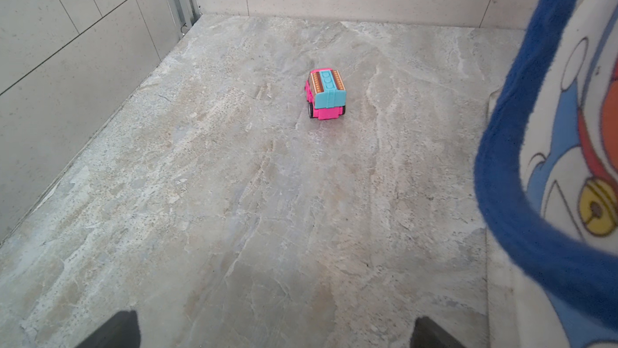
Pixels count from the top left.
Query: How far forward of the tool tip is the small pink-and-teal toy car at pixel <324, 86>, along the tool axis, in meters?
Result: 0.168 m.
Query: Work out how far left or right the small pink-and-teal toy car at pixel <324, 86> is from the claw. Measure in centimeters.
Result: Right 3.2 cm.
